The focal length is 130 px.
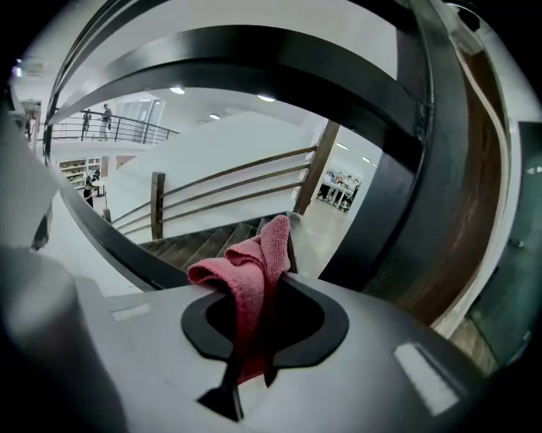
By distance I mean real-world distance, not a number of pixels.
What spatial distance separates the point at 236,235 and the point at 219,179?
656 millimetres

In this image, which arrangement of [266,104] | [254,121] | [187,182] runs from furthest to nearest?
[266,104] > [187,182] > [254,121]

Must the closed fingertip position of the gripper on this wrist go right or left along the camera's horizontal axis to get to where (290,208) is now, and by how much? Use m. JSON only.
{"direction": "right", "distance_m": 0.223}

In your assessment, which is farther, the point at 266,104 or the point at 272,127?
the point at 266,104

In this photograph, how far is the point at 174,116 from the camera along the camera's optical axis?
12.809 feet

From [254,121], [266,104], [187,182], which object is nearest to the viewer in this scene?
[254,121]

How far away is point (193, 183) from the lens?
1323 mm

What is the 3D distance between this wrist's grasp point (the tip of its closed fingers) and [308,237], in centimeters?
78.1

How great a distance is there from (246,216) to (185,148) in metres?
1.092

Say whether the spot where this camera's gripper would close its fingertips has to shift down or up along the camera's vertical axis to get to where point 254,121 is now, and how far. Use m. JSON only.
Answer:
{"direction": "up", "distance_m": 0.988}

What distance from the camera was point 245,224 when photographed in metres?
1.328

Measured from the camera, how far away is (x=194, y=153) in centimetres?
127.0

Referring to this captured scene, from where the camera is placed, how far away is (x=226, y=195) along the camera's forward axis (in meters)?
1.355

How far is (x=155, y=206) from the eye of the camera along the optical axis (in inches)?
54.99

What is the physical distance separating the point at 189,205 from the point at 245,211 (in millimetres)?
726

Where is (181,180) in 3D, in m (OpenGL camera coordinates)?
(-1.092, 0.386, -1.363)

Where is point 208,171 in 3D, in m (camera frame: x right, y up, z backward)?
(-0.690, 0.455, -1.312)

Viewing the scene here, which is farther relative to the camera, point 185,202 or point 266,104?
point 266,104

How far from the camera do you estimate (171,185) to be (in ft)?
4.559

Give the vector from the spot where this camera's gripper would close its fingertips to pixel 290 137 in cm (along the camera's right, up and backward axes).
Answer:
(20.4, 80.4, -106.4)

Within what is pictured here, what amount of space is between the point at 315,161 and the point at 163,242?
2035 mm

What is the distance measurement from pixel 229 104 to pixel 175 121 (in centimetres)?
249.3

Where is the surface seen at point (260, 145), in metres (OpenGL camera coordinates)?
(-0.102, 0.672, -1.210)

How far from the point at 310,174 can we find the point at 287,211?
43.2cm

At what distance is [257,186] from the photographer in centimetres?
130.9

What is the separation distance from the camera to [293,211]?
130.1 centimetres

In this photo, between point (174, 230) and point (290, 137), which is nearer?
point (290, 137)
